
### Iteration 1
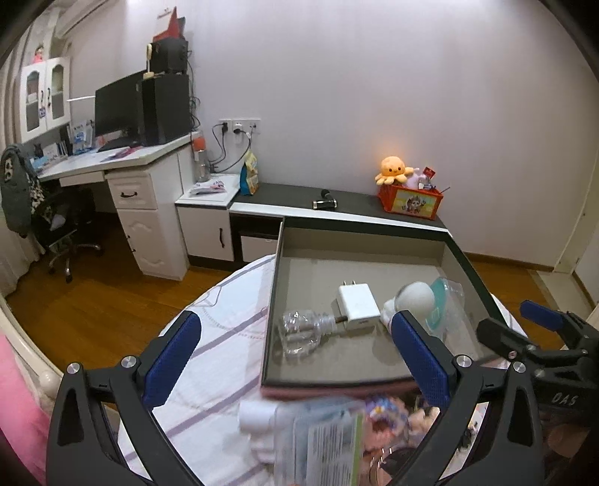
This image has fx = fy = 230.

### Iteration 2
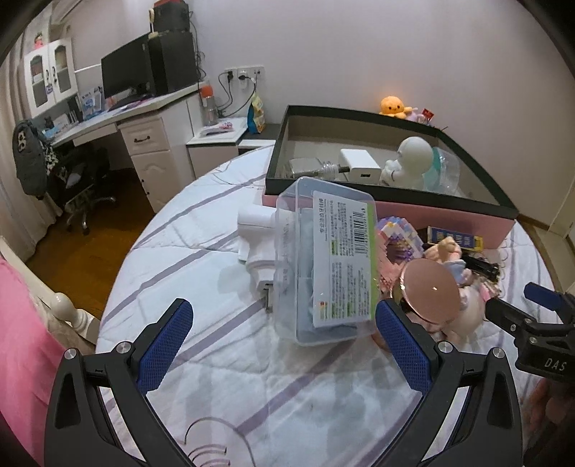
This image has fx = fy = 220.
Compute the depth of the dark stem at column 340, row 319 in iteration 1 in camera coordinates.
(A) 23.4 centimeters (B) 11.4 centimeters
(A) 23.4 centimeters

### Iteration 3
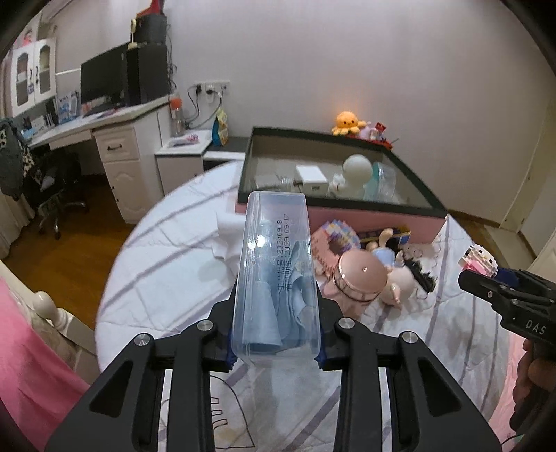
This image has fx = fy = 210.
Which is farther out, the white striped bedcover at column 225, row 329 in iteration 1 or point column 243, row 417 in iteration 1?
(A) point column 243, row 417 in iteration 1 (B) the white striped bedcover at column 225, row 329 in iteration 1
(B) the white striped bedcover at column 225, row 329 in iteration 1
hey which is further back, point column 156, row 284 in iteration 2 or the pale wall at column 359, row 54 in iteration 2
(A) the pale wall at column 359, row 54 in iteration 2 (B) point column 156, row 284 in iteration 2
(A) the pale wall at column 359, row 54 in iteration 2
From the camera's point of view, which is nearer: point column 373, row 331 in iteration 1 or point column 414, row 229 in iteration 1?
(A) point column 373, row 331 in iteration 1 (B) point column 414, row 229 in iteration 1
(A) point column 373, row 331 in iteration 1
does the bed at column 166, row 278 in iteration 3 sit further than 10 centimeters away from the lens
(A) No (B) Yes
(B) Yes
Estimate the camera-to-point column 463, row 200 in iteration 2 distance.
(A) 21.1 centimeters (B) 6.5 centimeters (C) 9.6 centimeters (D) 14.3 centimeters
(D) 14.3 centimeters
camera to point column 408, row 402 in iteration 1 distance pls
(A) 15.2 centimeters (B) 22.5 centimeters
(A) 15.2 centimeters
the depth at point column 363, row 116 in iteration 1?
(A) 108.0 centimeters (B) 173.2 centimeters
(A) 108.0 centimeters
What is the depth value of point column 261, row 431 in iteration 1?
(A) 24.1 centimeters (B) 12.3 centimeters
(B) 12.3 centimeters
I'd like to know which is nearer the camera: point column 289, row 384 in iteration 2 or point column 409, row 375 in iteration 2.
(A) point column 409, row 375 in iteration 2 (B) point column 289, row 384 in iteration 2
(A) point column 409, row 375 in iteration 2
